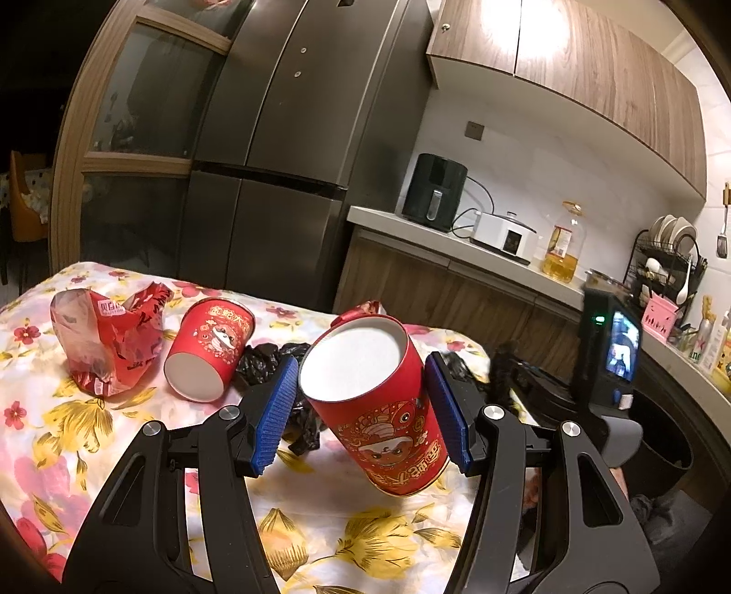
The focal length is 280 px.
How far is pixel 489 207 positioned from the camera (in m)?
1.162

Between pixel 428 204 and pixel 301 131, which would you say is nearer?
pixel 301 131

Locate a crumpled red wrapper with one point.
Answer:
(110, 338)

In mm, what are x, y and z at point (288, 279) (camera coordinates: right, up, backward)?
(-222, 34, -826)

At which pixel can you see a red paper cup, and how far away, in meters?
(375, 402), 0.094 meters

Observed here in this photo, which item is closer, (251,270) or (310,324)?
(310,324)

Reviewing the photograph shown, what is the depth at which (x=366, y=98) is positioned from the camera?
0.640 m

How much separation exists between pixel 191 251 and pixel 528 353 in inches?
51.13

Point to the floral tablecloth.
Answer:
(69, 434)

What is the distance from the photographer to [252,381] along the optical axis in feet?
0.684

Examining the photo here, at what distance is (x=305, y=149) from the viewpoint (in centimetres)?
71.2

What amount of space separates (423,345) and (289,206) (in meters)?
0.560

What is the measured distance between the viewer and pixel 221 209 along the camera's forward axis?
0.868 m

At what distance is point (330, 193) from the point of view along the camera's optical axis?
734mm

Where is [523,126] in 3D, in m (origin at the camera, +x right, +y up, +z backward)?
(0.791, 0.808, -1.019)

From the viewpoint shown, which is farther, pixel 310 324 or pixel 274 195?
pixel 274 195

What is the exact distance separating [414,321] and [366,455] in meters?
0.764

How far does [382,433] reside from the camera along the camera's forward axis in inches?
3.98

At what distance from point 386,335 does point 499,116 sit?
56.87 inches

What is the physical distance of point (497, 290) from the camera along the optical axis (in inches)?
29.46
